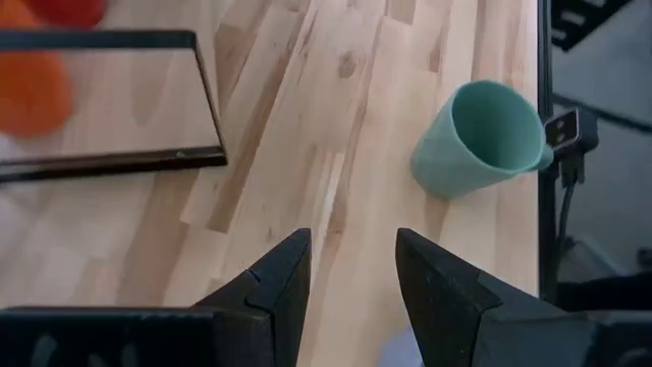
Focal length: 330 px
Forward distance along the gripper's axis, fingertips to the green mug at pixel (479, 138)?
About 241 millimeters

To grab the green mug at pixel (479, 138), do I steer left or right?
Right

